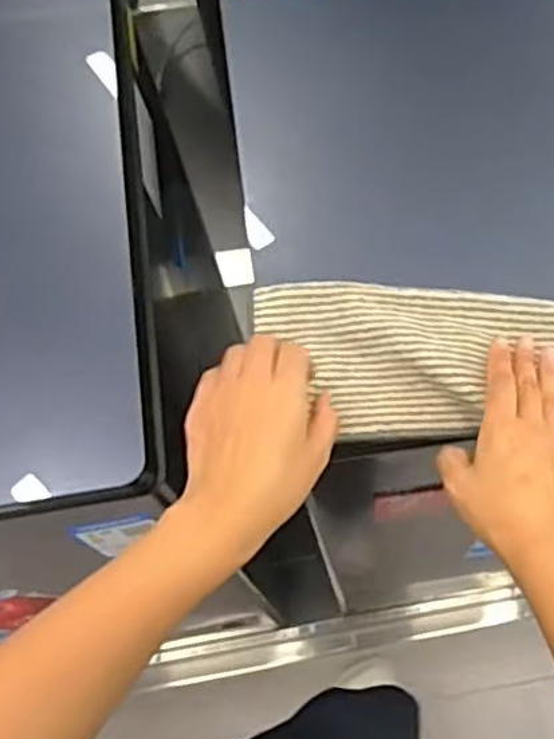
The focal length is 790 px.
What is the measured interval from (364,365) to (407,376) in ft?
0.10

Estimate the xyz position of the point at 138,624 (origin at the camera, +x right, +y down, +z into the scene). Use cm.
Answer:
(-6.9, 13.3, 41.2)

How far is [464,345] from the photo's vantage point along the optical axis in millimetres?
546

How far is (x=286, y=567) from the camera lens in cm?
140.7

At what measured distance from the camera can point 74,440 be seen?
1.61m

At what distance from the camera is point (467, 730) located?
138.0 centimetres

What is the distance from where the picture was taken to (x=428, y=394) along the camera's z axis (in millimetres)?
540

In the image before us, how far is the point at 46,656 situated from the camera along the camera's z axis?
390 millimetres

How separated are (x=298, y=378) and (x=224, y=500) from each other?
0.09m

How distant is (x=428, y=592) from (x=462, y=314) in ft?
3.38

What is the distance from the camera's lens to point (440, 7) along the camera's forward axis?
1.05 metres

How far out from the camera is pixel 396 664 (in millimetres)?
1449

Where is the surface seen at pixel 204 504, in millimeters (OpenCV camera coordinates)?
(-38, 78, 447)

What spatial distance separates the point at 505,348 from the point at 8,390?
4.076 feet

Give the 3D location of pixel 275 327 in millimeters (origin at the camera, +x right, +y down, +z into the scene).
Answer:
(3, -27, 579)

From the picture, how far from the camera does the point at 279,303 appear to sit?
0.58m
